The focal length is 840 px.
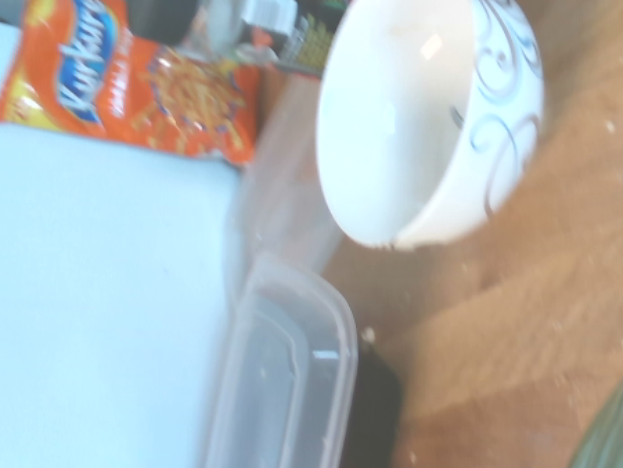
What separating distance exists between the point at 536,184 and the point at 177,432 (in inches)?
15.54

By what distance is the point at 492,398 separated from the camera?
0.403m

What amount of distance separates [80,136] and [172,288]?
14.3cm

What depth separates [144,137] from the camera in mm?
689

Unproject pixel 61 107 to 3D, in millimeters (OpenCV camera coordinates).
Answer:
(-193, -98, 667)

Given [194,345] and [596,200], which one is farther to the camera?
[194,345]

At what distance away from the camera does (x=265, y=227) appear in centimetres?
65.3

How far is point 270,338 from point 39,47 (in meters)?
0.316

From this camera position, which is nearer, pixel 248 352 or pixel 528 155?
pixel 528 155

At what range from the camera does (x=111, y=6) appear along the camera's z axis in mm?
667

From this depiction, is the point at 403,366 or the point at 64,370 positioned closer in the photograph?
the point at 403,366

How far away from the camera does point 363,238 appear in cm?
40.0

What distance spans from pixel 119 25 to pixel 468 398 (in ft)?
1.370

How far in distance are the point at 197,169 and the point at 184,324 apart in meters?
0.136

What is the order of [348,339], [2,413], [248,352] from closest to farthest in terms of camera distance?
[348,339]
[248,352]
[2,413]

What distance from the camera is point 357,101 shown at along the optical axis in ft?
1.474

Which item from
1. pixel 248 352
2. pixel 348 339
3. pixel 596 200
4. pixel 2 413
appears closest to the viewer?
pixel 596 200

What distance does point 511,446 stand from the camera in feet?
1.272

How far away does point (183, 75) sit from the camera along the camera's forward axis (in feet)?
2.267

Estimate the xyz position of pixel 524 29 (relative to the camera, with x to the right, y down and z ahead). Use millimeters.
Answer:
(90, -87, 353)

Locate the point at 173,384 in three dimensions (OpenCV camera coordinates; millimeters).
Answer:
(-109, 120, 680)

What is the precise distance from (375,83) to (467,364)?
0.510 ft

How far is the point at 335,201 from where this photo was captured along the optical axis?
43.3cm
